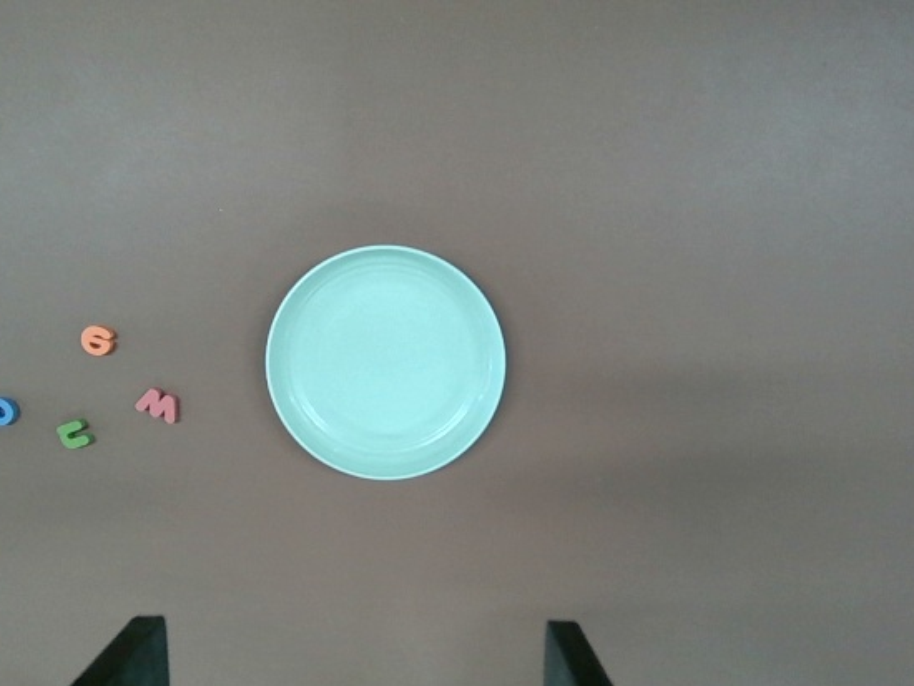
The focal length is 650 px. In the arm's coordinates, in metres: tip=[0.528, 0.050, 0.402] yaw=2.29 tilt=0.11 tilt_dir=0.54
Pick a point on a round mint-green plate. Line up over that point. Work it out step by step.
Round mint-green plate: pixel (384, 339)
Spot straight below the gripper: (396, 365)
Error right in the picture ~ -0.010 m
Error up in the picture ~ 0.022 m
Picture right, in the arm's axes = (cos(yaw), sin(yaw)) = (cos(2.29), sin(2.29)) = (-0.659, 0.752)
Picture up, in the arm's axes = (-sin(yaw), cos(yaw)) = (-0.752, -0.659)
Move = error right * picture right + error up * picture up = -0.010 * (-0.659, 0.752) + 0.022 * (-0.752, -0.659) = (-0.010, -0.022) m
New position = tip + move = (0.528, 0.050) + (-0.010, -0.022) = (0.518, 0.028) m
Distance to move = sqrt((-0.010)**2 + (-0.022)**2) = 0.024 m
Lined up before moving (within 0.02 m)? 0.024 >= 0.02, so no
